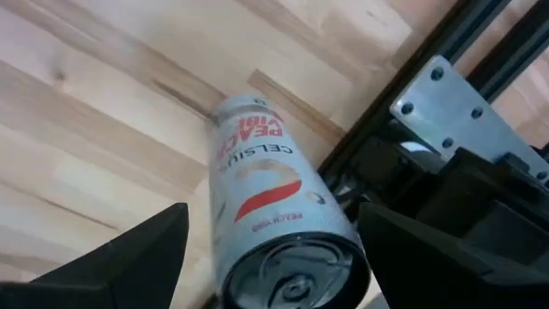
claw tip to the white-and-red can at (276, 225) distance (mm) ... 9
